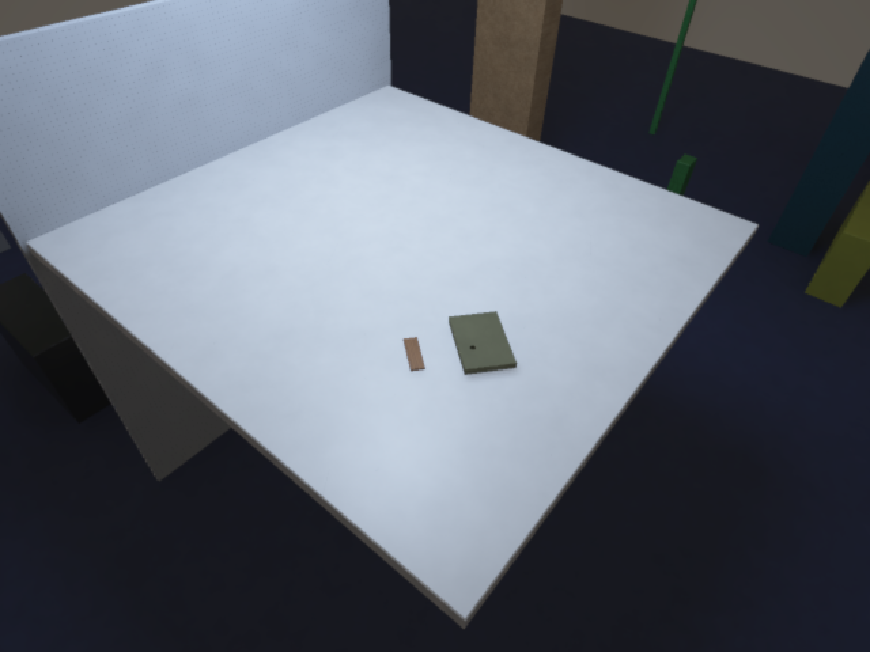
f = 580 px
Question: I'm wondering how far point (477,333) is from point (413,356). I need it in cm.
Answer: 12

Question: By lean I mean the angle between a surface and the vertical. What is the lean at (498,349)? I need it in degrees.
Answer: 90

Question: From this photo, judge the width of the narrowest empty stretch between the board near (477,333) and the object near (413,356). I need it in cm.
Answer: 6

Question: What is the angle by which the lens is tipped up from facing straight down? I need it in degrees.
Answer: 45

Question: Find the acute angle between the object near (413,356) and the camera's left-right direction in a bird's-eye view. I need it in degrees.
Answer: 78

